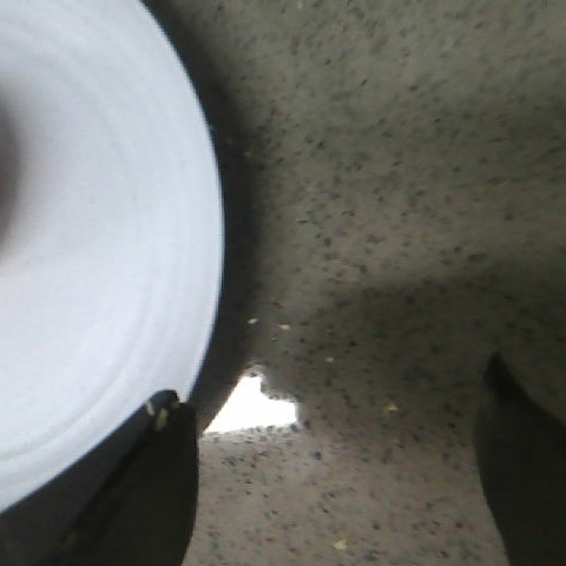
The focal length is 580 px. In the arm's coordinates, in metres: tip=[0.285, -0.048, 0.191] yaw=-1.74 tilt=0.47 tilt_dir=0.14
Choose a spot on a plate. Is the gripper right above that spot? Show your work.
Plate: at (81, 305)
Where the gripper would land: (369, 383)
Error right in the picture ≈ -0.098 m
Error up in the picture ≈ 0.029 m
Picture right, in the arm's axes = (cos(yaw), sin(yaw)) = (cos(-1.74), sin(-1.74)) = (-0.168, -0.986)
Picture up, in the arm's axes = (-sin(yaw), cos(yaw)) = (0.986, -0.168)
Move = error right · picture right + error up · picture up = -0.098 · (-0.168, -0.986) + 0.029 · (0.986, -0.168) = (0.045, 0.092) m
Target = tip + move = (0.285, -0.048) + (0.045, 0.092) = (0.330, 0.044) m
Distance to move = √(0.045² + 0.092²) = 0.102 m
Lined up (within 0.02 m)? 0.102 ≥ 0.02, so no
